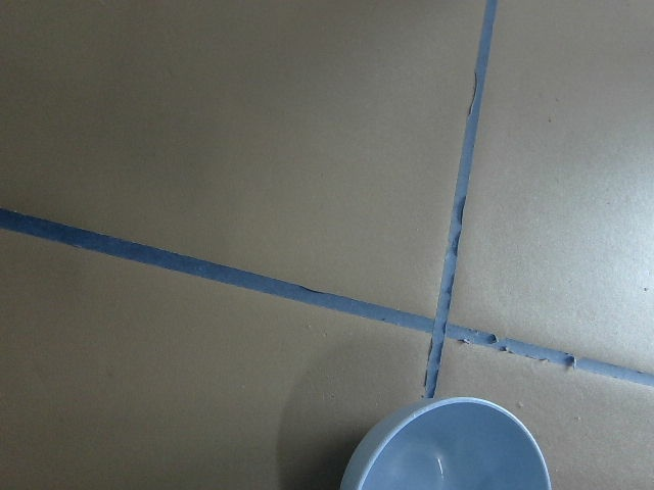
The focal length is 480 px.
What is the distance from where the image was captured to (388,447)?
0.298 metres

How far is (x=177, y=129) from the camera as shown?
277 millimetres

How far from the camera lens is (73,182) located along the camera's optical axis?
25.5 centimetres

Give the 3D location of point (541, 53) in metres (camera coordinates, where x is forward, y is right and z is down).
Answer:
(0.389, 0.175, -0.160)

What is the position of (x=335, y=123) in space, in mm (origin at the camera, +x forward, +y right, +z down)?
(315, 5, -83)

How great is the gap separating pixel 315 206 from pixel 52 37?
0.570ft

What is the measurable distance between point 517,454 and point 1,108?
348 millimetres

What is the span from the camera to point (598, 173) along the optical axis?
40.1 centimetres

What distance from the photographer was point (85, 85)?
26.1 cm

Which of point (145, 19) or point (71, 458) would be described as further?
point (145, 19)

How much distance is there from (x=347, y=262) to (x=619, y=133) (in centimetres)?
28.7

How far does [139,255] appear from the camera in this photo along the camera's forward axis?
0.263 m

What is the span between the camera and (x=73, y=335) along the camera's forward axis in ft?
0.813

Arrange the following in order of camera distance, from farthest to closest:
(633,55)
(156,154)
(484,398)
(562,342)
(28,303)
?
(633,55)
(562,342)
(484,398)
(156,154)
(28,303)

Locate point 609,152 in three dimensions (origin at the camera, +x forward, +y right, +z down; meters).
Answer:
(0.408, 0.243, -0.082)

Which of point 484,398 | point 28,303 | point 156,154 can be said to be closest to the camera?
point 28,303

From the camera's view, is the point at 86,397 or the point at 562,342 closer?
the point at 86,397

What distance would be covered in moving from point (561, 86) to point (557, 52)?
0.096 ft

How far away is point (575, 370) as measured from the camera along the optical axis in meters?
0.372

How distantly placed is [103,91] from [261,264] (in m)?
0.131

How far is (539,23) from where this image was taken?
1.283ft

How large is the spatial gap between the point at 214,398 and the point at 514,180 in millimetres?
268

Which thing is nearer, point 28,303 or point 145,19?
point 28,303
